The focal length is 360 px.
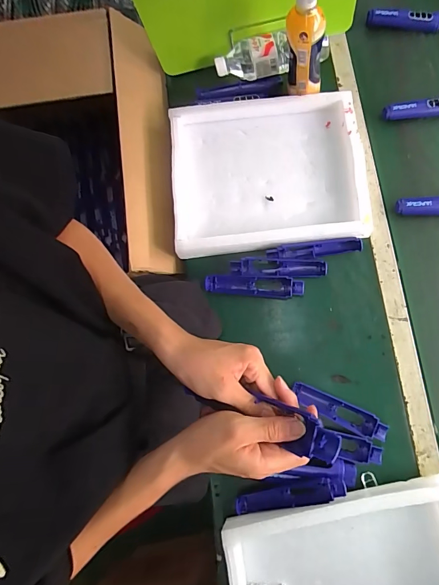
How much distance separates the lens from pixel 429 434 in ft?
1.793

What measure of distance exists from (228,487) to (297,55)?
0.739 m

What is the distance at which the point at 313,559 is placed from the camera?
53.1 centimetres

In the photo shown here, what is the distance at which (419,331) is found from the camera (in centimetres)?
59.5

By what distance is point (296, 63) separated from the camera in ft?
1.997

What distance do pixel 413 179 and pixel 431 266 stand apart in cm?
17.5

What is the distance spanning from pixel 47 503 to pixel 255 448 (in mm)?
167

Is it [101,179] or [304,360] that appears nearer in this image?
[304,360]

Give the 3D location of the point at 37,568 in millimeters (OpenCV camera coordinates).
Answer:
(-123, 201, 301)

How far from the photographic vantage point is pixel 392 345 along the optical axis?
585 mm

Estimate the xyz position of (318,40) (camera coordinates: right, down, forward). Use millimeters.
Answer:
(170, -412, 556)

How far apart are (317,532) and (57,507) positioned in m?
0.392

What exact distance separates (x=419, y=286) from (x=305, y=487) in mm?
400

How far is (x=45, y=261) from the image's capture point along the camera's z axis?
0.338 metres

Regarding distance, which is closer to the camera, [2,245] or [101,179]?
[2,245]

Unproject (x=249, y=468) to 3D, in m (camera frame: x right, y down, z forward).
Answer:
(0.033, 0.157, 0.324)

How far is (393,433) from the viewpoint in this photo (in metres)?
0.558

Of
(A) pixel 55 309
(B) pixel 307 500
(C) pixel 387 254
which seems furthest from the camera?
(C) pixel 387 254

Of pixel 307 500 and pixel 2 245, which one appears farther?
pixel 307 500

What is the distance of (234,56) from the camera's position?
0.713m

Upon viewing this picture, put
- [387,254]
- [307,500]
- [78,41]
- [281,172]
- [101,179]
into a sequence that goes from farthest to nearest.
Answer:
[101,179] → [78,41] → [281,172] → [387,254] → [307,500]

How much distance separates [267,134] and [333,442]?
0.588 meters

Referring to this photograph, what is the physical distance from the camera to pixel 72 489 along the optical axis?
34.4 centimetres
